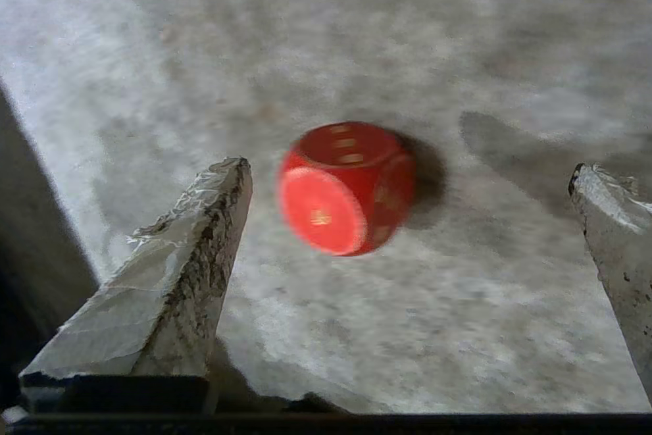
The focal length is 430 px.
Could a parallel gripper set to 2.8 centimeters close around the red die?
A. Yes
B. No
Answer: B
Find the distance between the red die and the camera.
A. 4.8 centimeters
B. 9.2 centimeters
C. 17.7 centimeters
Answer: C
